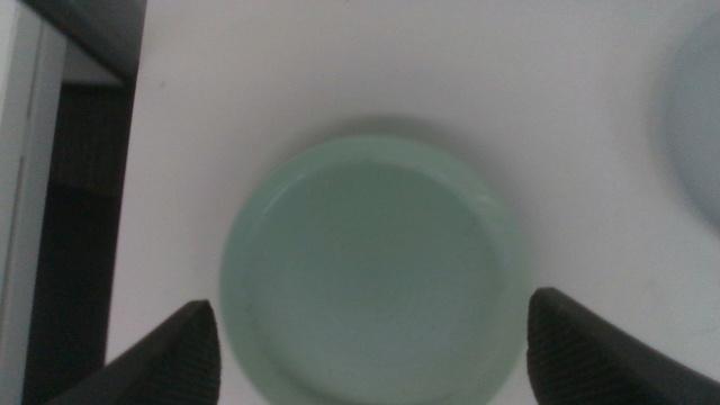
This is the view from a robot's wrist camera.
Along the gripper's pointing direction, the mint green bowl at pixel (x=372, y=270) lies ahead of the fingertips by 18 cm.
